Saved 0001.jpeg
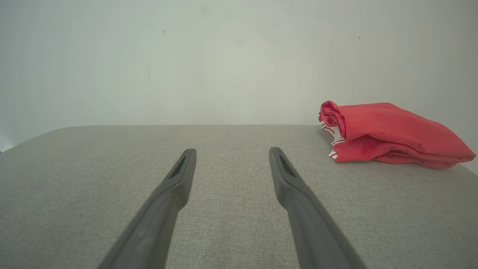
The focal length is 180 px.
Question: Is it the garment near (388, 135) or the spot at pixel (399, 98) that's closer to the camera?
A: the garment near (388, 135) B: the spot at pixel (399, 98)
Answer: A

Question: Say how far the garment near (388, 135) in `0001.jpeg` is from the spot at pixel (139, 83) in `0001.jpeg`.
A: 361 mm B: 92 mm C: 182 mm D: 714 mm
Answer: D

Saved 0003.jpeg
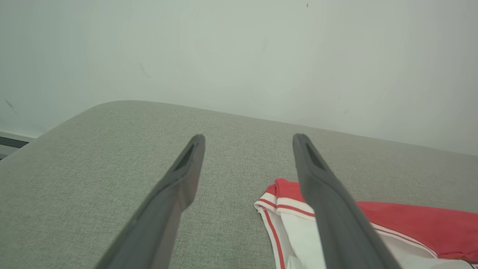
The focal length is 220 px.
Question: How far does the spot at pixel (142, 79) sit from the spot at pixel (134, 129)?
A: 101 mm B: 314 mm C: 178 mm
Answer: B

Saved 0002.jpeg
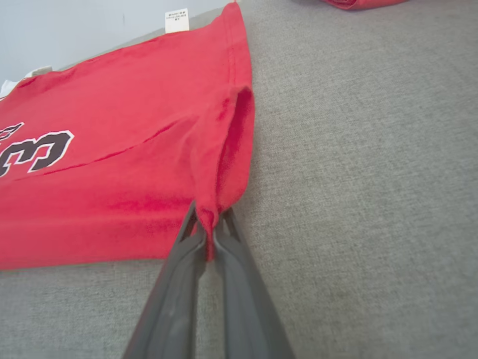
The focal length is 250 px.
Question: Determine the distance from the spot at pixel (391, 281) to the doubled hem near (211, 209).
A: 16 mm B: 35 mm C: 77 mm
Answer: C

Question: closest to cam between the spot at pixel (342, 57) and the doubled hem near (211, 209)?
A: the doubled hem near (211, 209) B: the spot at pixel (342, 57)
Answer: A

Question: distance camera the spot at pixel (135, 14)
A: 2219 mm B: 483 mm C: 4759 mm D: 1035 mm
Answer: B

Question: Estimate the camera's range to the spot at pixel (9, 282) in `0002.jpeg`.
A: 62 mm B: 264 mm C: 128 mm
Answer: C

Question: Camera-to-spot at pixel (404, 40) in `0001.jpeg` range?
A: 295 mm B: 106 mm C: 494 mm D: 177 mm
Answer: C

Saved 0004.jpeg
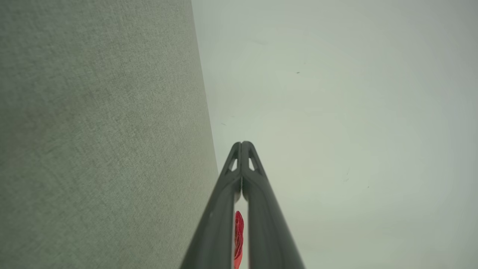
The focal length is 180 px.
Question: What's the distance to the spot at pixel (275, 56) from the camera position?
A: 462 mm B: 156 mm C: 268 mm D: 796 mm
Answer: A

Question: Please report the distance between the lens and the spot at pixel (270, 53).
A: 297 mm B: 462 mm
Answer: B

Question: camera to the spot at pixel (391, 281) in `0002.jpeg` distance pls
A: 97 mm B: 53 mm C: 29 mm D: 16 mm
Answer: A

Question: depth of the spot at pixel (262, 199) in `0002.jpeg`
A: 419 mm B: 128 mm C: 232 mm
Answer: B

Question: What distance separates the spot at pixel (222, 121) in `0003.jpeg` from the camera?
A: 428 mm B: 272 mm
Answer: A

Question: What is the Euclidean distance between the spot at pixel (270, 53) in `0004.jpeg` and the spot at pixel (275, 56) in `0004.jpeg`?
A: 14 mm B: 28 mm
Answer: A

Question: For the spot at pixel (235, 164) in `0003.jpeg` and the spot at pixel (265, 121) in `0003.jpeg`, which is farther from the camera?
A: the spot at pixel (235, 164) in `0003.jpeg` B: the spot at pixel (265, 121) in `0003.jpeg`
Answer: B

